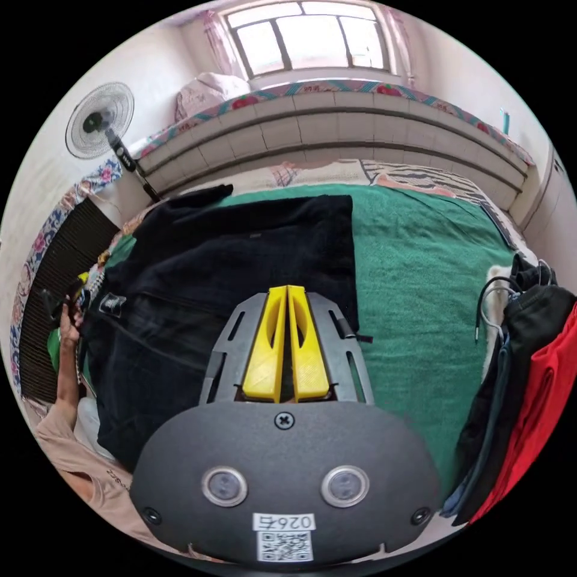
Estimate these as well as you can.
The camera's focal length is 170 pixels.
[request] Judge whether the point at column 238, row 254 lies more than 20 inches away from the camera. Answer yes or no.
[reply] no
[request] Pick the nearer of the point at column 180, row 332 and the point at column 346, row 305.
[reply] the point at column 346, row 305
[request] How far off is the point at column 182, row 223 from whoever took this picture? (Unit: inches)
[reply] 14.5 inches
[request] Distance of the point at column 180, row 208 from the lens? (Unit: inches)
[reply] 15.4 inches
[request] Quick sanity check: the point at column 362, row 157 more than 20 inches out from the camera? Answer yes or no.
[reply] yes
